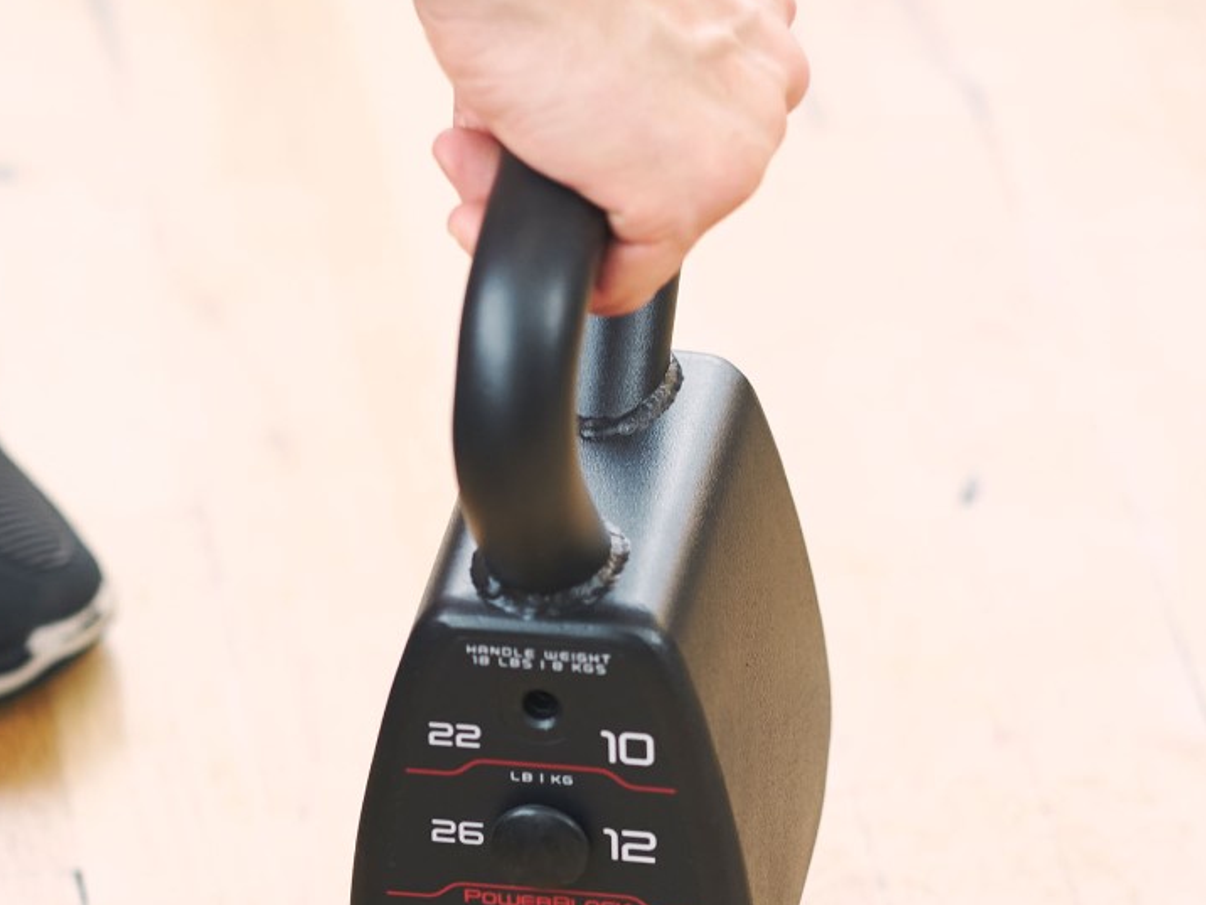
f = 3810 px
Input: What's the distance to the kettlebell handle at column 541, row 381 from the camera position, in cm? Digits only.
Output: 103.4
Input: Any idea how wide the round black button is, in cm? Digits only.
Output: 2.9
Input: Not the pixel distance, the real one: how far is the round black button at column 539, row 846 from the kettlebell handle at column 541, row 381, in cm? Digits only.
Output: 16.0
